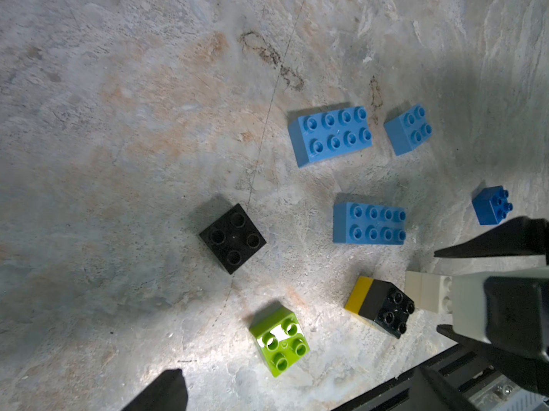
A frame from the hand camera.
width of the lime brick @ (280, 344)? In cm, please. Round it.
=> 3 centimeters
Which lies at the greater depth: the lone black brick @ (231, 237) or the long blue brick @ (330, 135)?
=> the long blue brick
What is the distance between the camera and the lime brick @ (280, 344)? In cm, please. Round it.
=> 18 centimeters
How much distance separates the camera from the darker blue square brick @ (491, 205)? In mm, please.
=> 292 millimeters
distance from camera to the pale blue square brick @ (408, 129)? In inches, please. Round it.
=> 9 inches
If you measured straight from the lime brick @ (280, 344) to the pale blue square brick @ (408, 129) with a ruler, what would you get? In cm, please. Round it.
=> 21 centimeters
